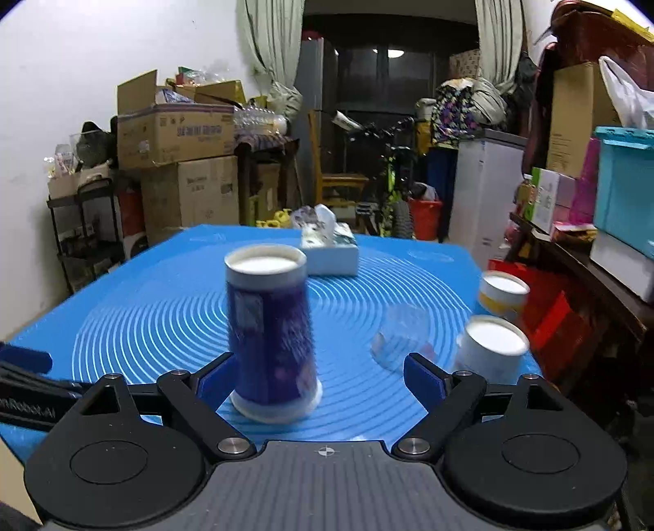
[request] How far does the camera sit from pixel column 209, row 163? I need it in centimeters. Just the number.
[reply] 107.8
[request] Find a tissue box. Give the pixel, then the depth in centimeters.
[reply] column 329, row 249, 44.6 centimeters
[request] Let me know the depth of the cup at column 272, row 331. I need it in centimeters. Just the number.
[reply] 18.9
